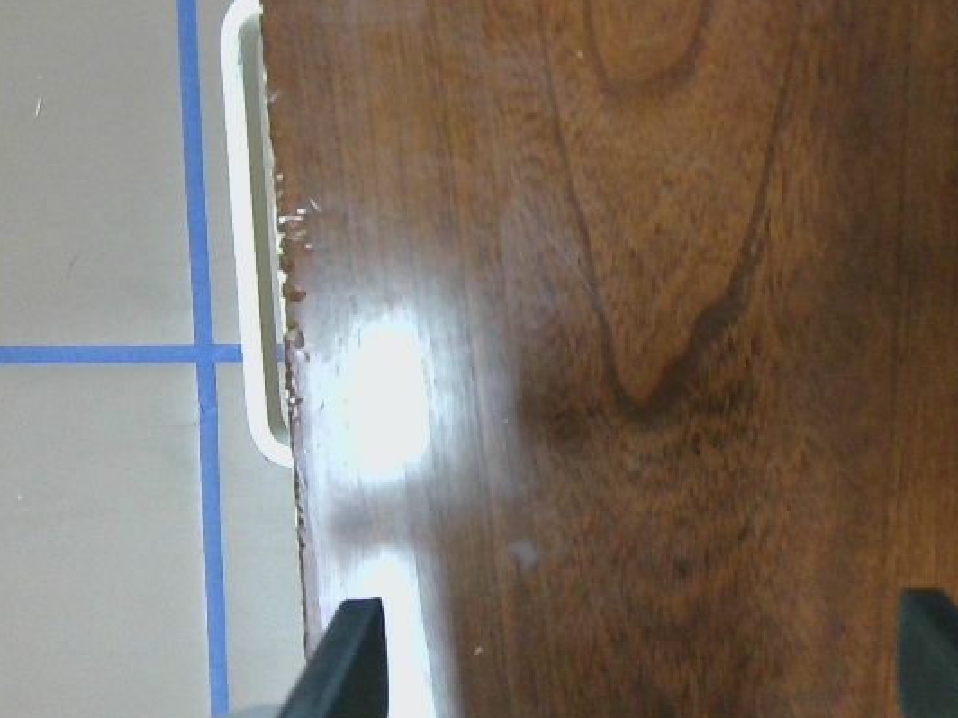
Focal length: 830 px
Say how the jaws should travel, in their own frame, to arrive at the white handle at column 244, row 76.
Left: 12.5 cm, up: 12.3 cm and forward: 13.9 cm
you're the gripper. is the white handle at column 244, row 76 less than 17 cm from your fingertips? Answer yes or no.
No
